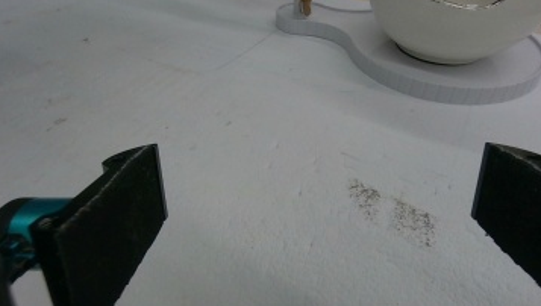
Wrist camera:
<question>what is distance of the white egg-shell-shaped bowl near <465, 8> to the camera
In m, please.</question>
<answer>approximately 0.207 m</answer>
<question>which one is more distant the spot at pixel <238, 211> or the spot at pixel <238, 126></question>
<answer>the spot at pixel <238, 126></answer>
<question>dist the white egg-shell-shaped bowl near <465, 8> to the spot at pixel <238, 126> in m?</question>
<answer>approximately 0.171 m</answer>
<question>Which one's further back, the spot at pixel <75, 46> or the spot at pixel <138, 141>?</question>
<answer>the spot at pixel <75, 46></answer>
